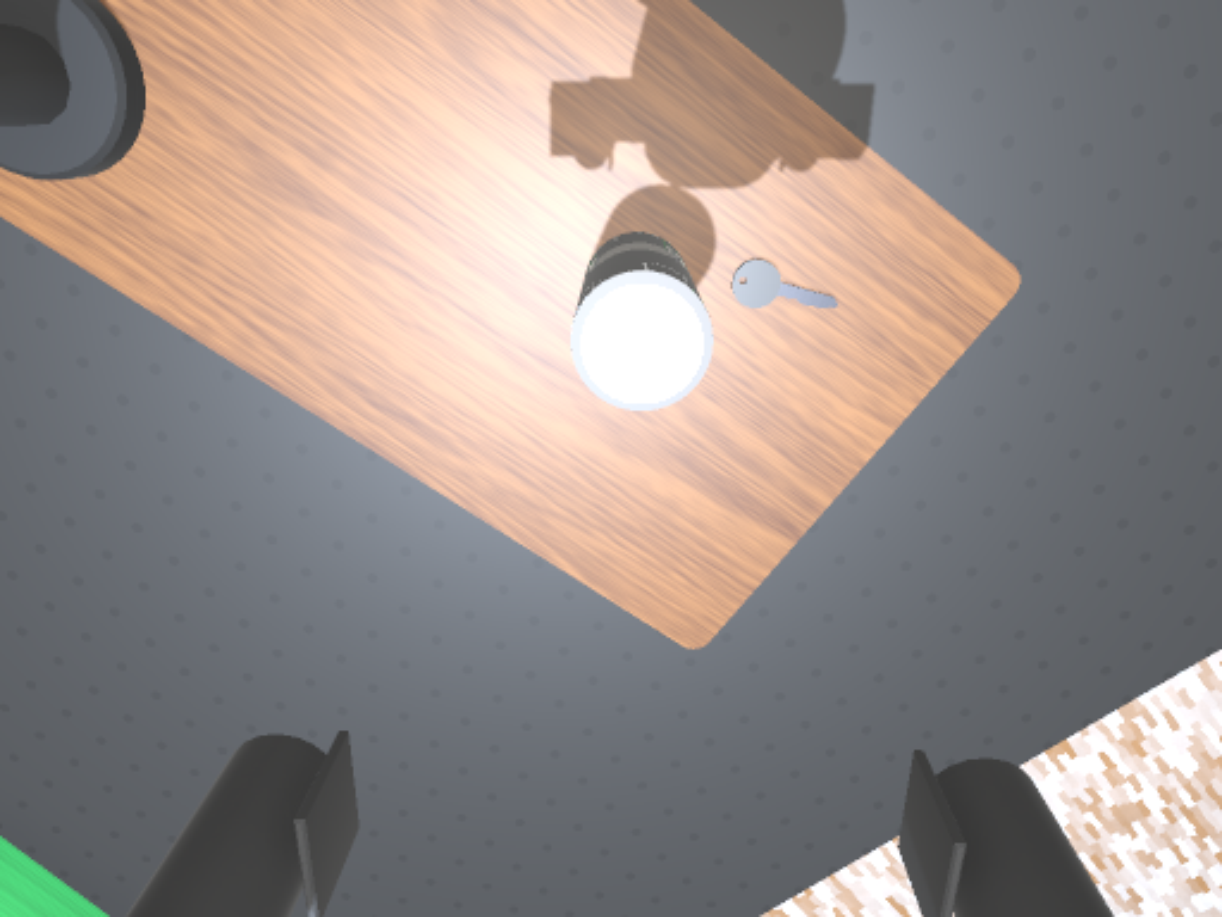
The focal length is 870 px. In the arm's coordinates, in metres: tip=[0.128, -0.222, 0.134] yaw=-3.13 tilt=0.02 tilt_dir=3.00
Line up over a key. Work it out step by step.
Key: pixel (769, 287)
Going straight down, the gripper lands at: (624, 347)
Offset right in the image ≈ 0.074 m
Offset up in the image ≈ 0.001 m
Image right, in the arm's axes = (cos(yaw), sin(yaw)) = (cos(-3.13), sin(-3.13)) = (-1.000, -0.012)
Image up, in the arm's axes = (-sin(yaw), cos(yaw)) = (0.012, -1.000)
Move = offset right × image right + offset up × image up = 0.074 × (-1.000, -0.012) + 0.001 × (0.012, -1.000) = (-0.074, -0.002) m
Goal = tip + move = (0.128, -0.222) + (-0.074, -0.002) = (0.054, -0.224) m
Distance to move = √((-0.074)² + (-0.002)²) = 0.074 m
Lined up to begin with (within 0.02 m)? 0.074 ≥ 0.02, so no
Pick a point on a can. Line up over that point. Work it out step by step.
Can: pixel (640, 325)
Going straight down, the gripper lands at: (624, 347)
Offset right in the image ≈ 0.006 m
Offset up in the image ≈ 0.008 m
Image right, in the arm's axes = (cos(yaw), sin(yaw)) = (cos(-3.13), sin(-3.13)) = (-1.000, -0.012)
Image up, in the arm's axes = (-sin(yaw), cos(yaw)) = (0.012, -1.000)
Move = offset right × image right + offset up × image up = 0.006 × (-1.000, -0.012) + 0.008 × (0.012, -1.000) = (-0.006, -0.008) m
Goal = tip + move = (0.128, -0.222) + (-0.006, -0.008) = (0.122, -0.230) m
Distance to move = √((-0.006)² + (-0.008)²) = 0.010 m
Lined up to begin with (within 0.02 m)? 0.010 < 0.02, so yes
